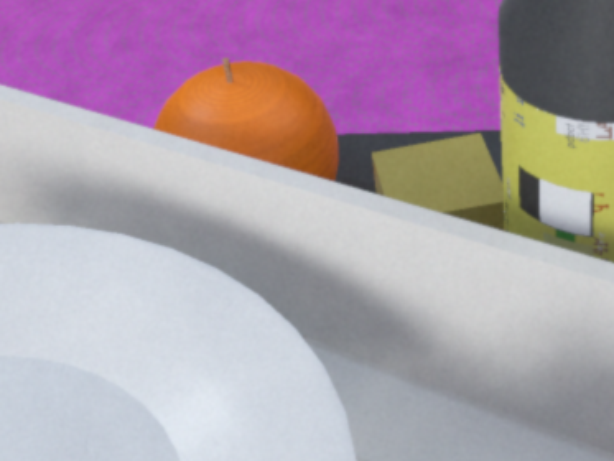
Distance of the spot at pixel (486,213) from the lens, in mm?

approx. 429 mm

Distance of the spot at pixel (127,361) from the lens, in mm?

approx. 371 mm

Distance of the spot at pixel (407,288) from the lens, in mm?

approx. 393 mm

Distance of the spot at pixel (203,17) from the lens, in mm?

approx. 1922 mm

Distance of the spot at pixel (583,295) from the lens, in mm?

approx. 352 mm

